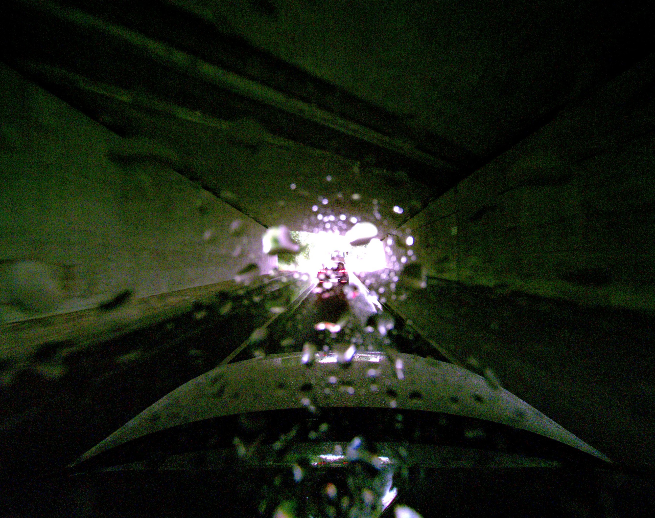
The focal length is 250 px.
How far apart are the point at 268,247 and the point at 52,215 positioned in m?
20.1

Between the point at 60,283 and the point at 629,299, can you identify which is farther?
the point at 60,283

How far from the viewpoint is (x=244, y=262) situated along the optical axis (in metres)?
19.6

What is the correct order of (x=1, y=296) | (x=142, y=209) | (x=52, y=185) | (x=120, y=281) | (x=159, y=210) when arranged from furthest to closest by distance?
1. (x=159, y=210)
2. (x=142, y=209)
3. (x=120, y=281)
4. (x=52, y=185)
5. (x=1, y=296)

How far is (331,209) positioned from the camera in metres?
20.1

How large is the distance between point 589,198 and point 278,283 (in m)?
14.6

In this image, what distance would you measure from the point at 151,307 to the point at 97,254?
2238 mm

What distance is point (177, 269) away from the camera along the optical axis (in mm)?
11358

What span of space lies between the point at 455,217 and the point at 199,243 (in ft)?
46.1

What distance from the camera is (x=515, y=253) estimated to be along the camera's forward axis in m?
9.01

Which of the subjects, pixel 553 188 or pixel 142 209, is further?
pixel 142 209

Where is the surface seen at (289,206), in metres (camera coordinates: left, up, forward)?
(3.31, 3.93, 19.26)

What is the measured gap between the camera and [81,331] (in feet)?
16.9

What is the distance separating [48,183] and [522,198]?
14.2 m

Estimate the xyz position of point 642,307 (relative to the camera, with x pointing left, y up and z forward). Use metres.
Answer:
(-6.65, -1.06, 5.24)

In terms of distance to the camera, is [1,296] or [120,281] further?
[120,281]

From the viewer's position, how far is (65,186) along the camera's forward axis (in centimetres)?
680

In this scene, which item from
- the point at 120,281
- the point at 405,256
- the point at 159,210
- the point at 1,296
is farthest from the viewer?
the point at 405,256

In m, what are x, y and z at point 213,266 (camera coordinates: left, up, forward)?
(7.13, -0.51, 14.78)

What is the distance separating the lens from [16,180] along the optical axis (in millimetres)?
5688

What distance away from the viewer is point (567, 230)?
22.7ft

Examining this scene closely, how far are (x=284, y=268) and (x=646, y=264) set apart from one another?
31.8 m

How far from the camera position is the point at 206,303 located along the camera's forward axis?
889cm
